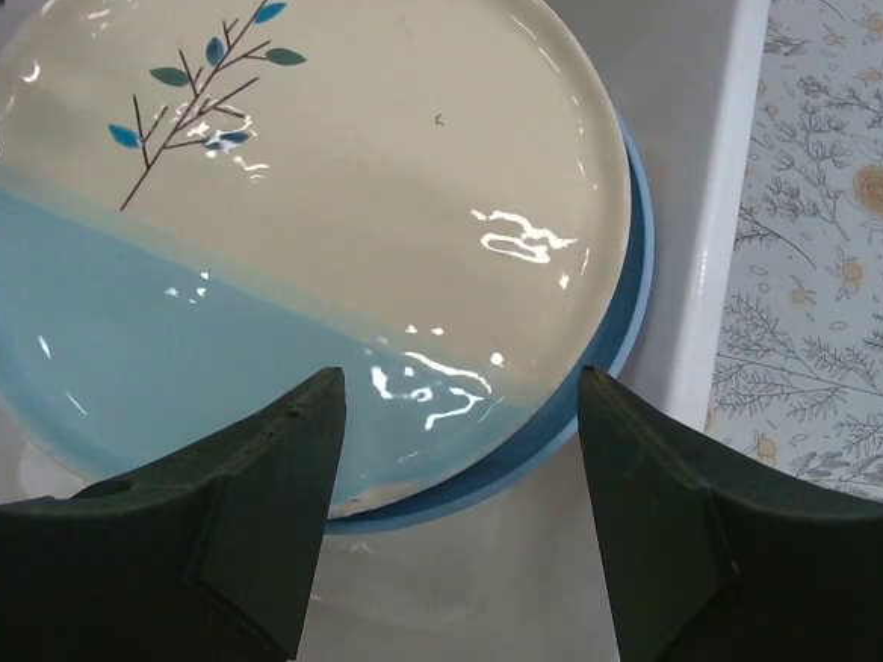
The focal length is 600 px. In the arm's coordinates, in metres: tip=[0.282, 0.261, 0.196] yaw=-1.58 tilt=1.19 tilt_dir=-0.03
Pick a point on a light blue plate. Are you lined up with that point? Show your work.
Light blue plate: pixel (551, 426)
Going straight down, the gripper lands at: (456, 396)
Offset right in the picture ≈ 0.029 m
Offset up in the picture ≈ -0.007 m
Picture right, in the arm's axes = (cos(yaw), sin(yaw)) = (cos(-1.58), sin(-1.58)) = (-0.009, -1.000)
Picture up, in the arm's axes = (-sin(yaw), cos(yaw)) = (1.000, -0.009)
Move = offset right · picture right + offset up · picture up = 0.029 · (-0.009, -1.000) + (-0.007) · (1.000, -0.009) = (-0.007, -0.029) m
New position = tip + move = (0.282, 0.261) + (-0.007, -0.029) = (0.275, 0.232) m
Length of the move = √((-0.007)² + (-0.029)²) = 0.030 m
Lined up (within 0.02 m)? 0.030 ≥ 0.02, so no
